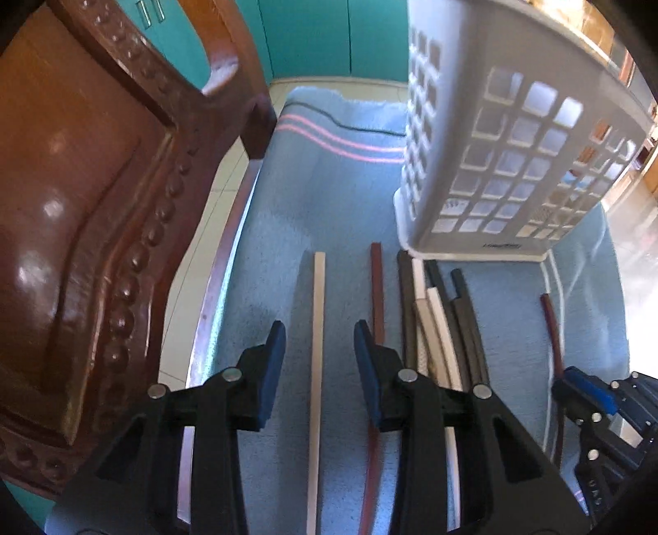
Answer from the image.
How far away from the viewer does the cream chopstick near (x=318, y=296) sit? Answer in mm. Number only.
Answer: 152
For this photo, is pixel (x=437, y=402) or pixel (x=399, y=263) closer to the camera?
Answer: pixel (x=437, y=402)
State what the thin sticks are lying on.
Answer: They are lying on a blue-grey cloth.
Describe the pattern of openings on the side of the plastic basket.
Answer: a grid of squarish holes
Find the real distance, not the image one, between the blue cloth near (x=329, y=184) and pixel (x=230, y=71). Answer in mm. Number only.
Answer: 122
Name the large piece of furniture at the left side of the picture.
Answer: a carved brown wooden chair
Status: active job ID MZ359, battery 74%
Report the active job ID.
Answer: The active job ID is MZ359.
